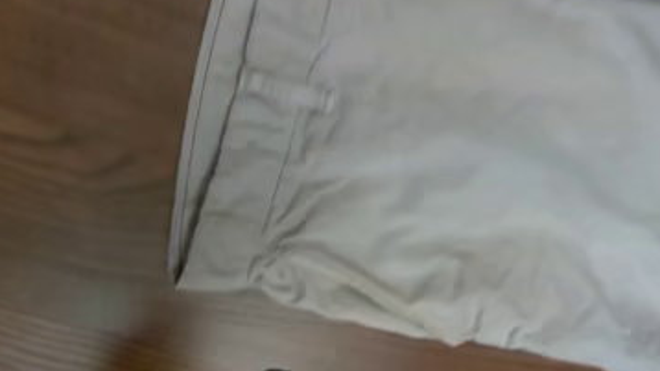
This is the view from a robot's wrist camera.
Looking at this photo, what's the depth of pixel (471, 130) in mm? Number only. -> 371
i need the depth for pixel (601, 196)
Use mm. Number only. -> 391
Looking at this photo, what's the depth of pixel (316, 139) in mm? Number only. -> 360
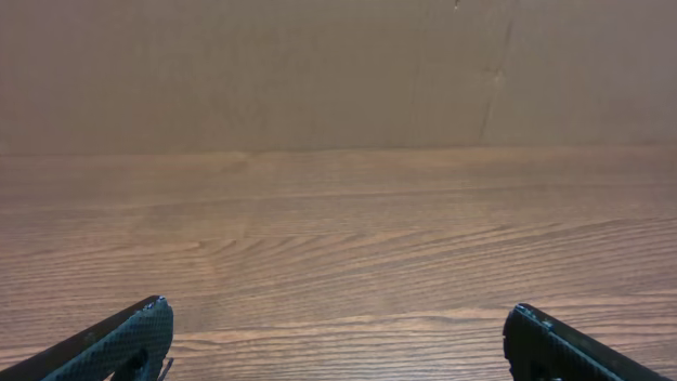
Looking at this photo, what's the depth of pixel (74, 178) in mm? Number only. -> 503
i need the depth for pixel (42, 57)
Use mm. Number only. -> 492
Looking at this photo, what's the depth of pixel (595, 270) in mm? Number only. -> 364
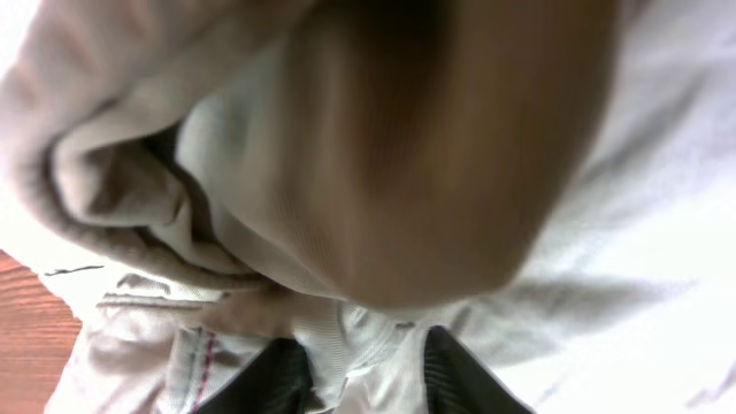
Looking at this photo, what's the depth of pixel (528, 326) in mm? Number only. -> 122
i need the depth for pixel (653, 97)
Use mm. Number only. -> 79
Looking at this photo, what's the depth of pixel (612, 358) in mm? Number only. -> 123
